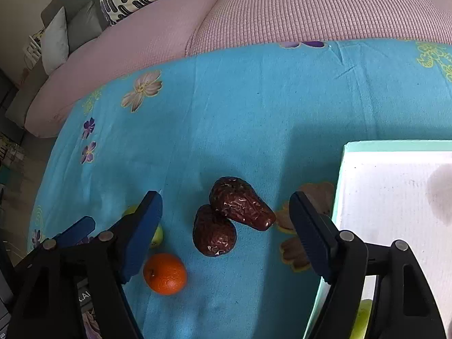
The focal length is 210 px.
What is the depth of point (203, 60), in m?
0.28
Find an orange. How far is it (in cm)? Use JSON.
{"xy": [165, 274], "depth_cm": 13.6}
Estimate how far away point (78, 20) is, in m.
0.88
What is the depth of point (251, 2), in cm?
33.6
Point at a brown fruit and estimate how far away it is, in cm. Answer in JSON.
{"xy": [233, 196], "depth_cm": 15.0}
